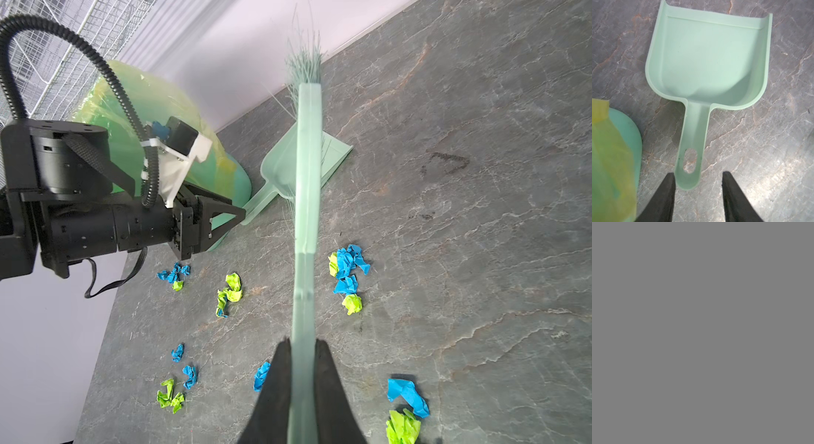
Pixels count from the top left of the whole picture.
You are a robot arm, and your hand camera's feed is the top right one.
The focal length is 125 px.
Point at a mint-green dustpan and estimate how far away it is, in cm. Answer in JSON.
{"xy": [708, 57], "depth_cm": 17.0}
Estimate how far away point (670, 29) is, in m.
0.174
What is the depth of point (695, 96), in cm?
17.0
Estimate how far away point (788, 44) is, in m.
0.165
